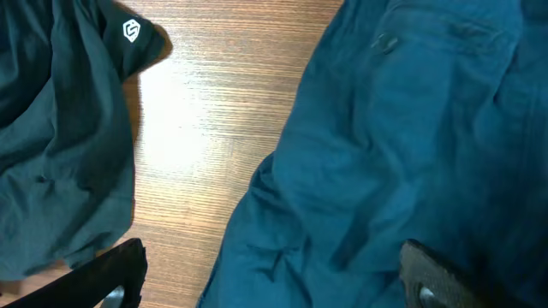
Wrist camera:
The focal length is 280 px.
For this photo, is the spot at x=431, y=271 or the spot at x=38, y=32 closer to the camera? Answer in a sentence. Between the spot at x=431, y=271 and the spot at x=38, y=32, the one closer to the camera is the spot at x=431, y=271.
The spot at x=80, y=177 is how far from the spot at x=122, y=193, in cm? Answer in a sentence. A straight line from the spot at x=122, y=193 to the spot at x=80, y=177 would be 4.3 centimetres long.
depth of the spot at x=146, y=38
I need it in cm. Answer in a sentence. From the lens, the spot at x=146, y=38 is about 26.0 centimetres away.
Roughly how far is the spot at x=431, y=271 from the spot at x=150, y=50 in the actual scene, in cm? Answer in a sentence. The Euclidean distance from the spot at x=431, y=271 to the spot at x=150, y=50 measures 28.4 centimetres.
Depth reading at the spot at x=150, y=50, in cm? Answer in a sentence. The estimated depth of the spot at x=150, y=50 from the camera is 26.6 centimetres.
